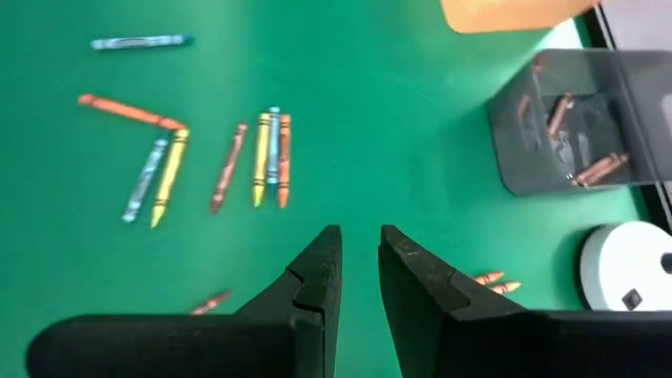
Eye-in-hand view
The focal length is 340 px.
The lateral shift required before the jaws line up with the dark bin located at (578, 121) is 287 millimetres to the right.
Only counting the approach direction, the dark bin located at (578, 121) is forward of the fingertip plane by 321 millimetres.
